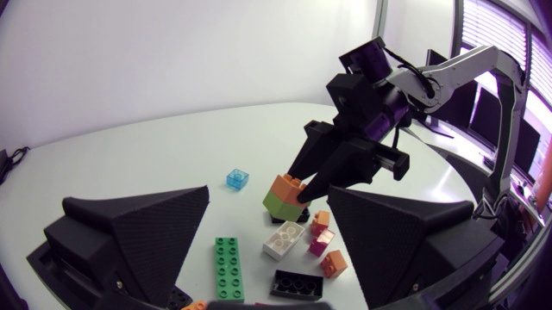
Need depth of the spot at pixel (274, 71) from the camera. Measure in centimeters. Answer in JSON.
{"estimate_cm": 83.0}
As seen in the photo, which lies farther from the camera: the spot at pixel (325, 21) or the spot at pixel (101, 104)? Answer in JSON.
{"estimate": "spot at pixel (325, 21)"}
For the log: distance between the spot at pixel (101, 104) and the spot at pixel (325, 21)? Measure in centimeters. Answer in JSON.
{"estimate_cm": 105.5}
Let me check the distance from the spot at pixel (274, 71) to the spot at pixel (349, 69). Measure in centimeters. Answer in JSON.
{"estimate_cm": 63.0}
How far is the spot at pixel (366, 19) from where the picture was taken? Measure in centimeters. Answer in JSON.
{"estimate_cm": 102.9}
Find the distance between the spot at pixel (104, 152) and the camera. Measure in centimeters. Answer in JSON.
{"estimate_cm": 37.7}
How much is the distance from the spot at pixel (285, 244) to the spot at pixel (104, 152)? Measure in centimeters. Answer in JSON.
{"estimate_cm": 47.7}
